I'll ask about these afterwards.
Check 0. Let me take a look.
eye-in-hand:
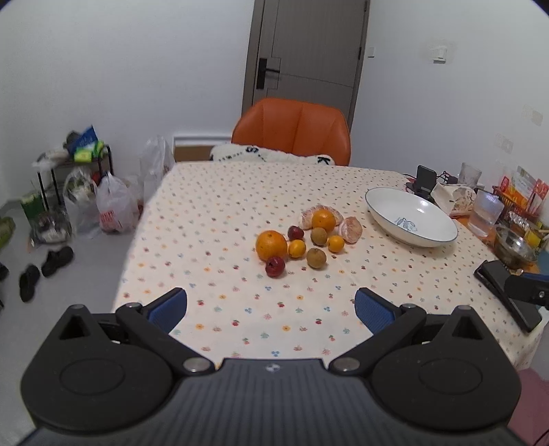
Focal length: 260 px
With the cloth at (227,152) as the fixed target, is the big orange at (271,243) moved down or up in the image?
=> up
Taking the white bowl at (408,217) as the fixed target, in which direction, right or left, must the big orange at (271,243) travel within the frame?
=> right
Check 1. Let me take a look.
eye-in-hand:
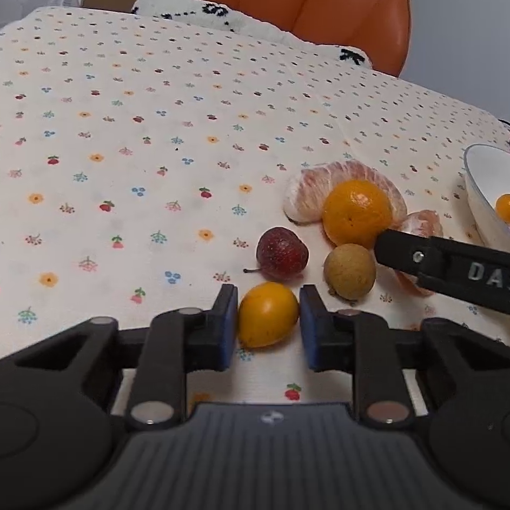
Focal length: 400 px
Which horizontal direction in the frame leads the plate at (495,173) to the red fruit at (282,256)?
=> left
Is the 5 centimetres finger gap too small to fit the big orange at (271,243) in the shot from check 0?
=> No
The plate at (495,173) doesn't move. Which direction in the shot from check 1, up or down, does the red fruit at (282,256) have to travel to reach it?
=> up
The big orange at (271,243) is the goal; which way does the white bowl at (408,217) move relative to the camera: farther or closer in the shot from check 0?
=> closer
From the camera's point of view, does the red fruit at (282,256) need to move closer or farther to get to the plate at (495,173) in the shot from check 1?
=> farther
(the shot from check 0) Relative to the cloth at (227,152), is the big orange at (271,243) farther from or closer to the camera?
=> closer
